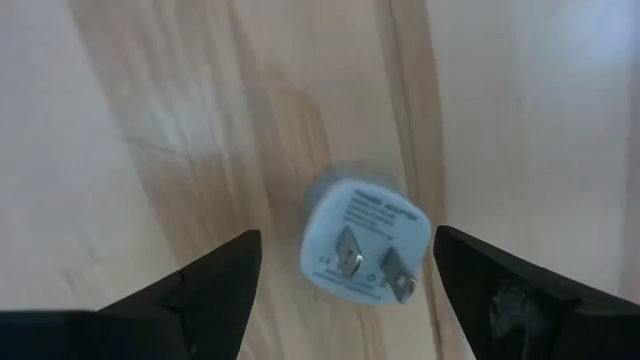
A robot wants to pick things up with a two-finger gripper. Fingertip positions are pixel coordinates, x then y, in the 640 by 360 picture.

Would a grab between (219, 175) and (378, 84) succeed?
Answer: No

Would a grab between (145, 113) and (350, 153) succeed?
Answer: No

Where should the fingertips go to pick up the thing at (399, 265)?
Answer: [[279, 265], [427, 178]]

